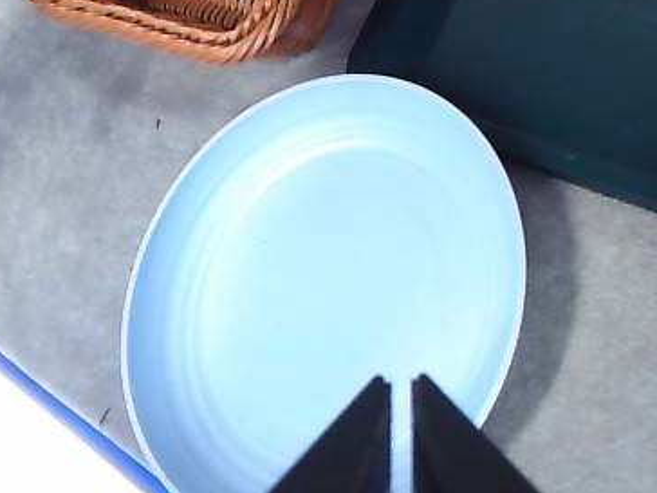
Prompt: Which is farther from the spot the photo was taken from, the plate near x=331, y=280 or pixel x=565, y=446?
Response: The plate near x=331, y=280 is deeper.

Prompt: When you look at this picture and think about how far things are from the camera, which would you say is nearer, pixel x=369, y=114 or pixel x=181, y=0?
Response: Going with pixel x=369, y=114.

Prompt: Which has the lower depth value, pixel x=26, y=371 or pixel x=425, y=138?
Response: Pixel x=425, y=138 is closer.

Prompt: Would you say pixel x=632, y=201 lies more than 0.52 m from where the camera is?
Response: No.

Prompt: how far away is pixel x=116, y=105 from the camera in this shot
In m, please.
Response: It's roughly 0.482 m from the lens.

